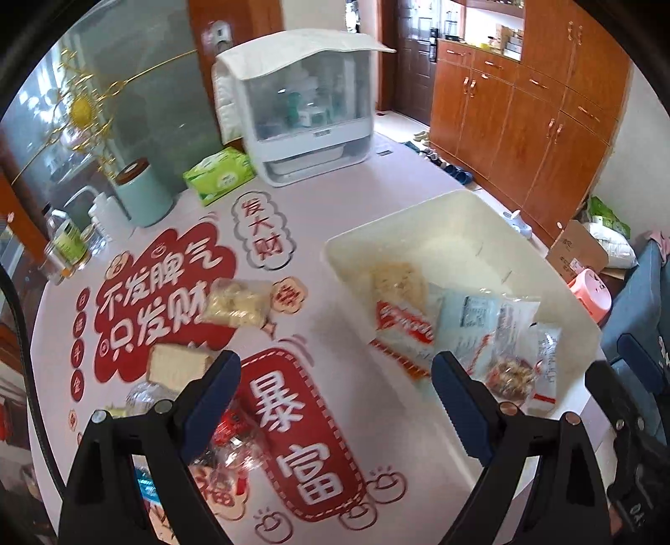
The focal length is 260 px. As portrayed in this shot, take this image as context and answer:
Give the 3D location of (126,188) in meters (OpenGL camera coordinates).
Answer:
(-0.401, 0.186, -0.355)

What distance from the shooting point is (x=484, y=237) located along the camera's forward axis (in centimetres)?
31.2

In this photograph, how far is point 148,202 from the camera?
40.2cm

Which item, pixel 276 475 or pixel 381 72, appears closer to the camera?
pixel 276 475

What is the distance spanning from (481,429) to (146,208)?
0.59 meters

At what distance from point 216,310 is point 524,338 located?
0.35 meters

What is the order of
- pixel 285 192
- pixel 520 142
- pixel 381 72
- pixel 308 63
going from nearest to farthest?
pixel 308 63
pixel 285 192
pixel 520 142
pixel 381 72

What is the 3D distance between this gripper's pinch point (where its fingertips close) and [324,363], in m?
0.15

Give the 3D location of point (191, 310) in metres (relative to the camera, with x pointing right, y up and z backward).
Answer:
(-0.197, -0.036, -0.320)

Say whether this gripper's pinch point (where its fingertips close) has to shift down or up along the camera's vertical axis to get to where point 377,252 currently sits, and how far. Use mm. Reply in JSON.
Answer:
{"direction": "up", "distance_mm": 74}

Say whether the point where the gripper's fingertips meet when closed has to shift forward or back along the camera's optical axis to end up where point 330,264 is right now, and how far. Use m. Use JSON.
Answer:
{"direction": "forward", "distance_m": 0.125}

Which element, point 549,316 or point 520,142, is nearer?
point 549,316

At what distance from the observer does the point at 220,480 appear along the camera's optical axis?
0.20 meters

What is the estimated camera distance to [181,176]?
50.3 centimetres

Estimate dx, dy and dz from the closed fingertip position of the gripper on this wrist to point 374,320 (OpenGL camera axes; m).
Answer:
(0.034, 0.006, -0.077)

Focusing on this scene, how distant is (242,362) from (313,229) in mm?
221

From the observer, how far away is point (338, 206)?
418mm

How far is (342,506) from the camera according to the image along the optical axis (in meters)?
0.18

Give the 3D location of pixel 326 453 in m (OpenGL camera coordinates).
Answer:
(-0.007, -0.169, -0.218)

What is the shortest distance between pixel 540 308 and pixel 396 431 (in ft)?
0.78

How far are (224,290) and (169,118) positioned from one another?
17.23 inches

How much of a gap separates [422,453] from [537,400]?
14.5 cm

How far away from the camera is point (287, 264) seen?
0.35 meters

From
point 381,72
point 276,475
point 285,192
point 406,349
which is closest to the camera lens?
point 406,349

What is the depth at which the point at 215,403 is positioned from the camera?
82 millimetres

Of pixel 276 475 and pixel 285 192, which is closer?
pixel 276 475

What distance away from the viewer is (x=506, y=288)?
301 mm
